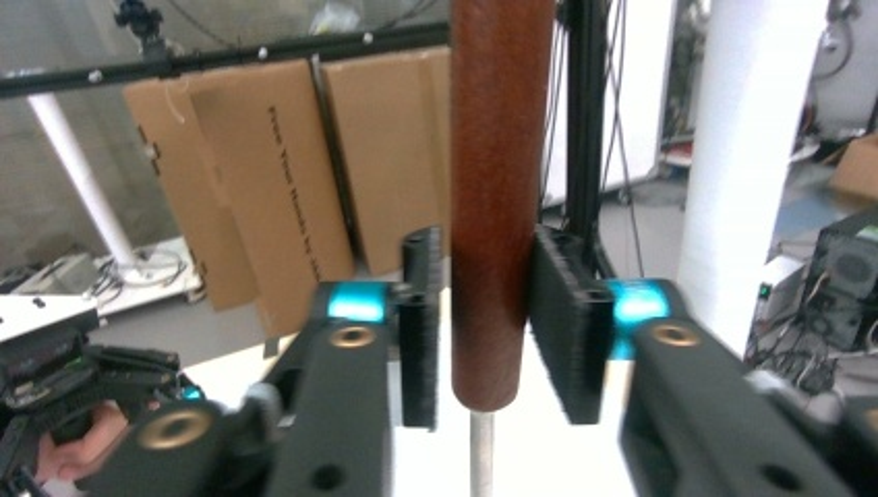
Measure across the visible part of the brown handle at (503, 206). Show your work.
Real size: about 1.6 cm
Edge pixels: (452, 206), (535, 206)
Apparent size = 535 - 452 = 83 px
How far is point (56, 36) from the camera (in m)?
2.13
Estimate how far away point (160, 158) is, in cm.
162.5
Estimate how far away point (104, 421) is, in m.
0.33
